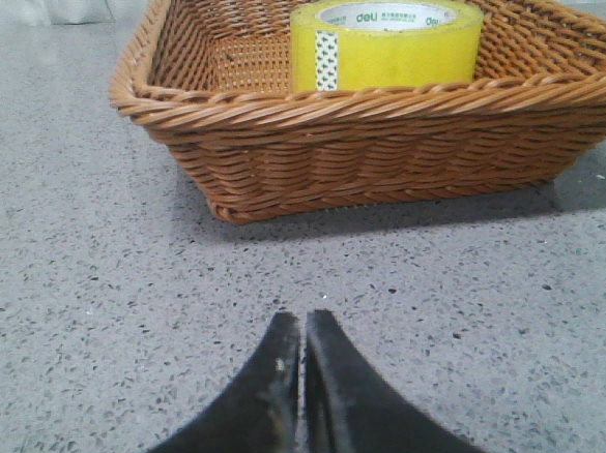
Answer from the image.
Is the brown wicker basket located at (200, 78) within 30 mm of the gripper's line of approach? No
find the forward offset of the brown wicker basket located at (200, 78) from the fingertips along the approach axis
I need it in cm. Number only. 25.0
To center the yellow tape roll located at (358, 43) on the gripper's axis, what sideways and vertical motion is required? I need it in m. right 0.033; up 0.068
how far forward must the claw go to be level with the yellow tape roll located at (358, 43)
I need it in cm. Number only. 18.0
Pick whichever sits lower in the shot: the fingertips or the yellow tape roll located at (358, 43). The fingertips
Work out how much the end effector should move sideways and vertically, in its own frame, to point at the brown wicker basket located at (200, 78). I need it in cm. left 6.0; up 4.6
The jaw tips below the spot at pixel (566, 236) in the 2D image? Yes
